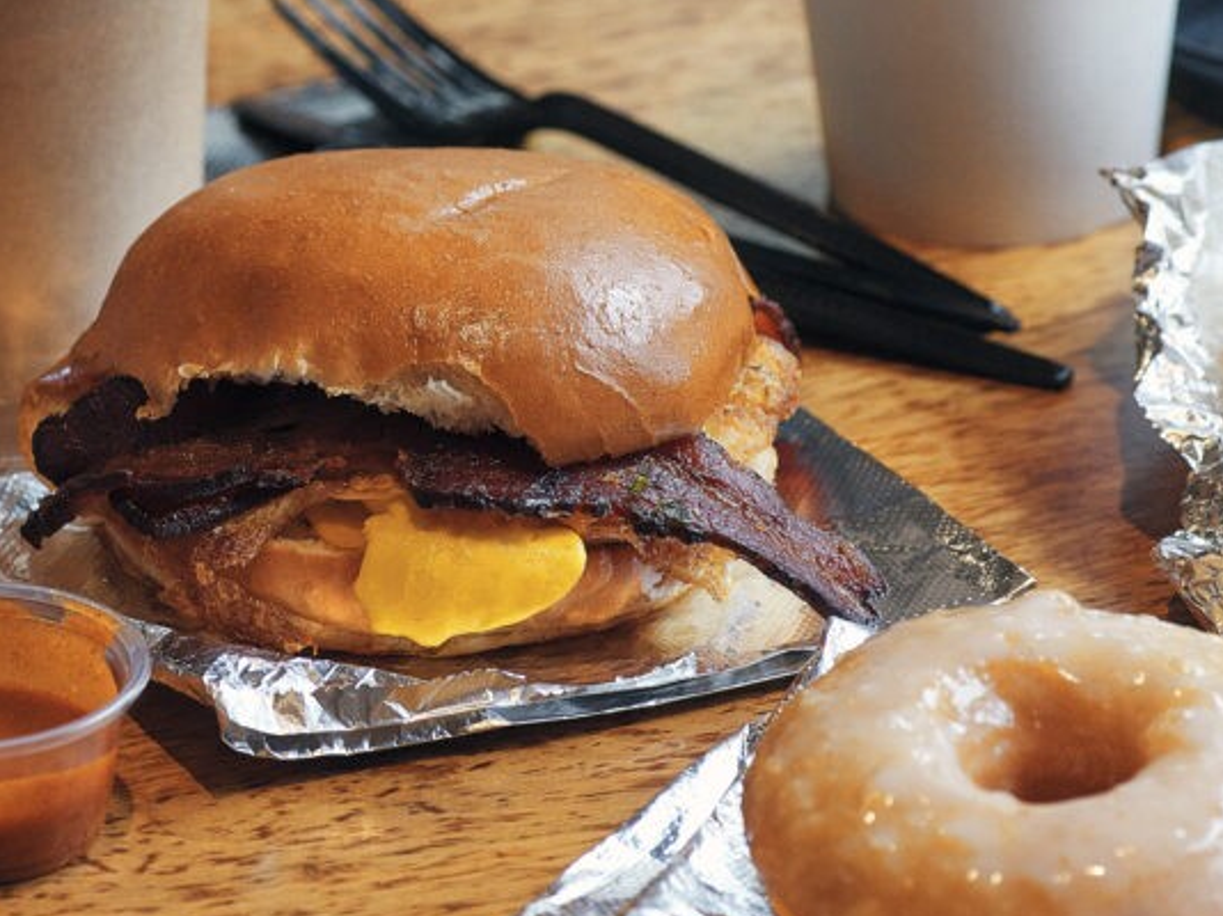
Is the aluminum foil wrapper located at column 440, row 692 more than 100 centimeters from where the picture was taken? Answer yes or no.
No
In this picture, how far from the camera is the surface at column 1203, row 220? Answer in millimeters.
The camera is 784 millimeters from the surface at column 1203, row 220.
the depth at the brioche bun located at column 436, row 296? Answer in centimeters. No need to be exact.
The depth is 70 centimeters.
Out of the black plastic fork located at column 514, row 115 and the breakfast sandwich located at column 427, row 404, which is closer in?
The breakfast sandwich sits closer.
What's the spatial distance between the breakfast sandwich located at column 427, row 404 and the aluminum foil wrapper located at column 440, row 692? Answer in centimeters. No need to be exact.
The distance is about 4 centimeters.
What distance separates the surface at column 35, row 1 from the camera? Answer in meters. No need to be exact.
0.75 meters, roughly.
